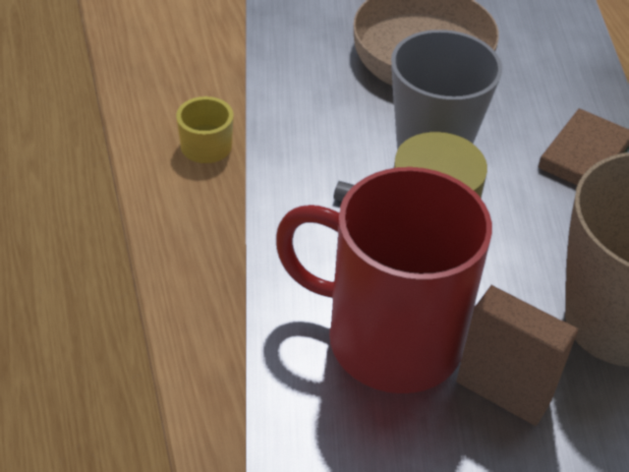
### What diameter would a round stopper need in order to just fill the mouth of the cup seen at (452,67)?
around 2.5in

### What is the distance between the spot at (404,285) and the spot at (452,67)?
around 8.5in

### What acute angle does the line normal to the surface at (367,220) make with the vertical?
around 90°

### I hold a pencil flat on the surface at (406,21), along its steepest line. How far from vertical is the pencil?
around 90°

